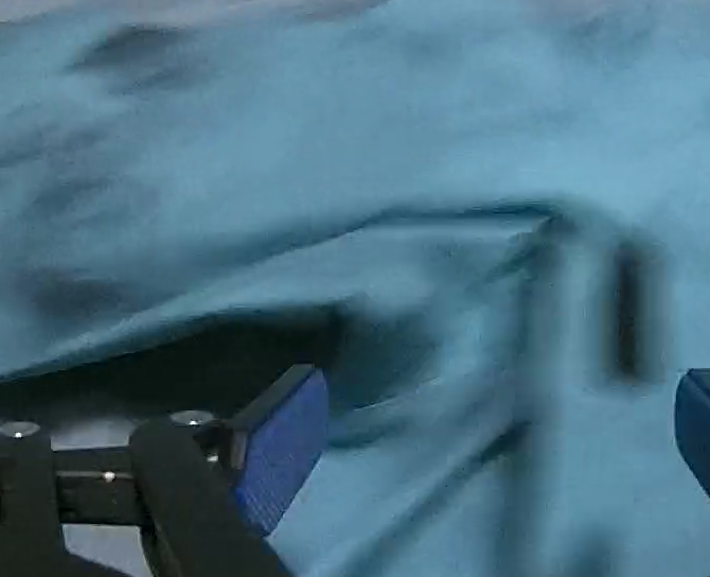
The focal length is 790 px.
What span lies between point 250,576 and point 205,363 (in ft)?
0.69

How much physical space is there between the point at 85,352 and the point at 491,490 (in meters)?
0.14

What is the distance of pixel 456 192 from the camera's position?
27.8 centimetres

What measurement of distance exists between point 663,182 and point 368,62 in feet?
0.48

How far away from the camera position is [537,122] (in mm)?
311

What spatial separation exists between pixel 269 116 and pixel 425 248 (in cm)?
10.1

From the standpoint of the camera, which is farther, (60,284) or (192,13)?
(192,13)

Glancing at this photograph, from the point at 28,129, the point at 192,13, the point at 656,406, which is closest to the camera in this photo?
the point at 656,406

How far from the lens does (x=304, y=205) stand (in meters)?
0.27

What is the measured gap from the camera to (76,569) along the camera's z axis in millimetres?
70

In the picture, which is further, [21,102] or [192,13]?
[192,13]

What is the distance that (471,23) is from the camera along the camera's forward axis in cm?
37.7

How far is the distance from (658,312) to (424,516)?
0.11m

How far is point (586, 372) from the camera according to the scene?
0.801 ft

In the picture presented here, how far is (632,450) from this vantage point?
229 mm

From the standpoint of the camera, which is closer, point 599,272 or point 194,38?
point 599,272

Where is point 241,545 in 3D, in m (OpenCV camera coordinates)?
(-0.012, 0.027, 0.078)

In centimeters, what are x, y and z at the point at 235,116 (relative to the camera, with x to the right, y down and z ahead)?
(-5.1, -7.1, 31.8)

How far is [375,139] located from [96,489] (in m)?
0.23

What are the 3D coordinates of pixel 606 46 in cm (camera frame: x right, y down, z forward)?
(12.9, -12.5, 37.3)

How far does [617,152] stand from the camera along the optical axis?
0.30m

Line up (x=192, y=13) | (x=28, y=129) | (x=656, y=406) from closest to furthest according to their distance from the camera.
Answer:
(x=656, y=406), (x=28, y=129), (x=192, y=13)

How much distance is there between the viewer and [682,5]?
0.41 metres
